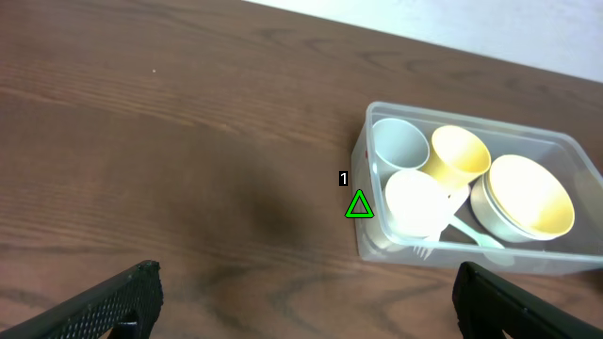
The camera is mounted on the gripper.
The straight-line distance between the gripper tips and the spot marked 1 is 0.289 m.
